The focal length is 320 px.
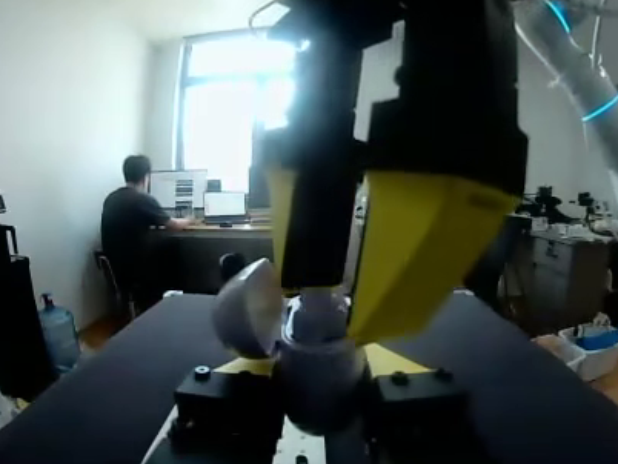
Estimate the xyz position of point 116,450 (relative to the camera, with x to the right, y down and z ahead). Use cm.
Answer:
(-18.1, 20.5, 21.0)

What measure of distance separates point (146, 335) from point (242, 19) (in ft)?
9.66

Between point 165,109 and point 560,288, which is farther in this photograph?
point 165,109

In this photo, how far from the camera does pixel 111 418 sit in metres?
0.26

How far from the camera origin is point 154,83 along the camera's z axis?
2821 millimetres

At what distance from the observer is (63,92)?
1625 mm

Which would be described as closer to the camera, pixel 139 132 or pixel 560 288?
pixel 560 288

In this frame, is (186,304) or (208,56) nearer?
(186,304)

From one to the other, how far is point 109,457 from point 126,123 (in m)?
2.97

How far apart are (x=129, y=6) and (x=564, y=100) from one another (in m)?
4.32

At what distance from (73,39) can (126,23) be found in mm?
788

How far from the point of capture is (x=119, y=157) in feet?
7.97

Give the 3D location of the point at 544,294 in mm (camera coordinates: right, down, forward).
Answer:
(1326, 367, 1451)

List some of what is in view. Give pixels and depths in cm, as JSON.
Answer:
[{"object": "case", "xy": [322, 375], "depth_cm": 7.9}]

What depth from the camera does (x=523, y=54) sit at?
2419 millimetres

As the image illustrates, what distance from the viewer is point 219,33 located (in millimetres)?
2692

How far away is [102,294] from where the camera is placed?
2.20 metres

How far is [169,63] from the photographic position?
2787 mm
